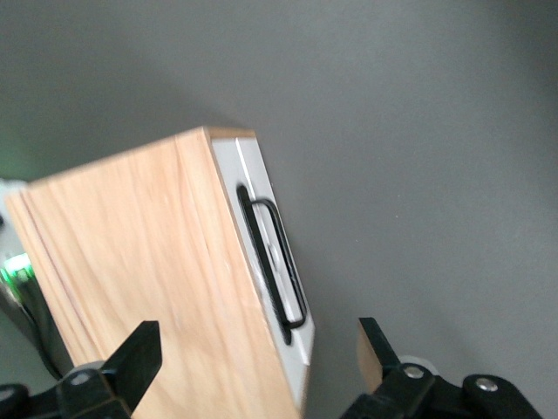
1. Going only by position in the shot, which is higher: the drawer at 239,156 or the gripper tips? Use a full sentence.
The drawer at 239,156 is higher in the shot.
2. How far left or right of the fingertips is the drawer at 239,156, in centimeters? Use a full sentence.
The horizontal offset in the image from the tool tip to the drawer at 239,156 is 4.2 centimeters left.
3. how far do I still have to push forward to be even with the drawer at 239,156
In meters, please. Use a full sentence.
For the fingertips to be even with the drawer at 239,156, the arm must advance 0.263 meters.
